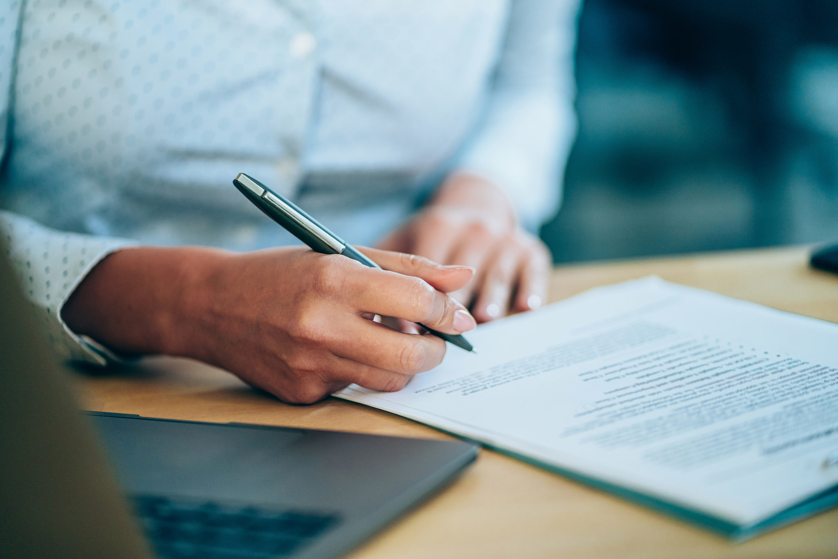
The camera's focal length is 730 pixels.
the pen camera depth: 317mm
nearest pick (the point at (78, 206), the point at (59, 251)): the point at (59, 251)
viewer distance to the point at (84, 110): 433mm
the point at (104, 13) depth value: 425mm
